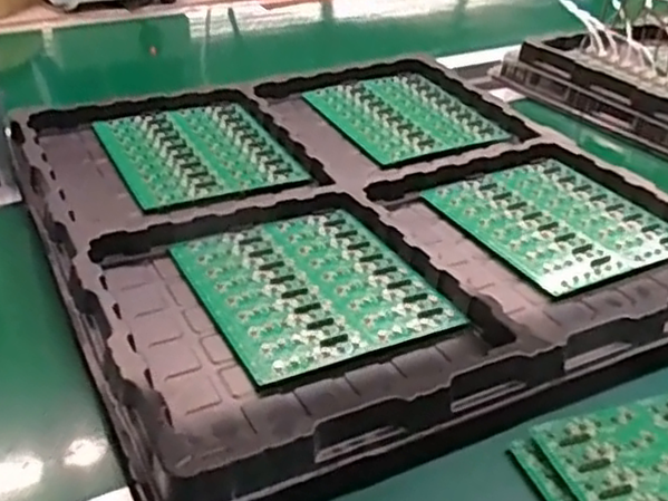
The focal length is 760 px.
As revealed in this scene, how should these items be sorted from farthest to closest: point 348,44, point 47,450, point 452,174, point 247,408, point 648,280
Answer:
1. point 348,44
2. point 47,450
3. point 452,174
4. point 648,280
5. point 247,408

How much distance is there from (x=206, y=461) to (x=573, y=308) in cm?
32.6

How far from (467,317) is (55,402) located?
25.67 inches

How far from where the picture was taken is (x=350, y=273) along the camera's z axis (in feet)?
2.05

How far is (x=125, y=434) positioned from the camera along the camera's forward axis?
48.5 cm

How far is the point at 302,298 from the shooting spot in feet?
1.93

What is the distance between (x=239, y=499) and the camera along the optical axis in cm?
44.3

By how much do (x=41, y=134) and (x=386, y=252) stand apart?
0.39 meters

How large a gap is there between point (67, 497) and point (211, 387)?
68.8cm

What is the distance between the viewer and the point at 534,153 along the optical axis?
81.8cm

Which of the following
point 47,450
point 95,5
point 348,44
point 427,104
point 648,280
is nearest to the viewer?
point 648,280

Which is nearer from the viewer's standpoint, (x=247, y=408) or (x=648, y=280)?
(x=247, y=408)

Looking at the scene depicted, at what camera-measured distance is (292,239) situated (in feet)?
2.18

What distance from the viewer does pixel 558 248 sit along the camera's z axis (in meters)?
0.68

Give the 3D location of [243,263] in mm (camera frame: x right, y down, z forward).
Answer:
(-75, 11, 630)

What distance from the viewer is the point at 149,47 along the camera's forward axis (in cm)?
136.1

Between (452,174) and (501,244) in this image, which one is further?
(452,174)

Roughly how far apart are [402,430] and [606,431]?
141 mm

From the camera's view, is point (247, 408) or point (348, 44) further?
point (348, 44)

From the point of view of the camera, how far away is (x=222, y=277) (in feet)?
2.01

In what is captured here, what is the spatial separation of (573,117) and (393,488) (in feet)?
2.24

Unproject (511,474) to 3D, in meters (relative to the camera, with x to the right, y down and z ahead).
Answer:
(0.115, 0.146, 0.496)

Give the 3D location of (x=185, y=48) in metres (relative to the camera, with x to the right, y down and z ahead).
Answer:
(-0.278, -0.378, 1.423)
